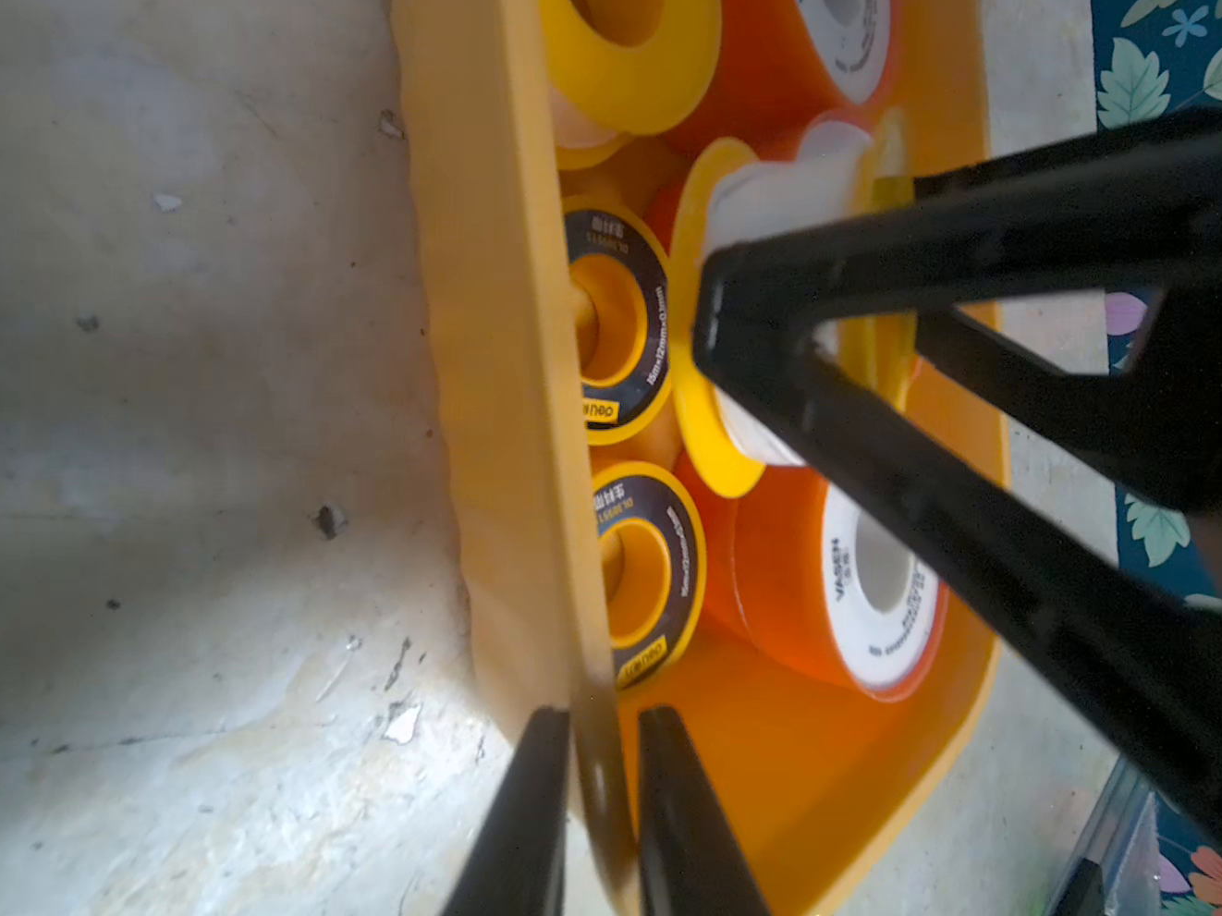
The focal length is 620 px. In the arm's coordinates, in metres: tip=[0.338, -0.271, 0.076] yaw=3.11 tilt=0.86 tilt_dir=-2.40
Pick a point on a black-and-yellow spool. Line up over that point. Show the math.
Black-and-yellow spool: pixel (614, 247)
Going straight down, the gripper lands at: (444, 643)
Offset right in the image ≈ 0.019 m
Offset up in the image ≈ 0.082 m
Image right, in the arm's axes = (cos(yaw), sin(yaw)) = (cos(3.11), sin(3.11)) = (-1.000, 0.032)
Image up, in the arm's axes = (-sin(yaw), cos(yaw)) = (-0.032, -1.000)
Move = offset right · image right + offset up · image up = 0.019 · (-1.000, 0.032) + 0.082 · (-0.032, -1.000) = (-0.022, -0.081) m
New position = tip + move = (0.338, -0.271) + (-0.022, -0.081) = (0.316, -0.352) m
Length of the move = √((-0.022)² + (-0.081)²) = 0.084 m
Lined up to begin with (within 0.02 m)? 0.084 ≥ 0.02, so no
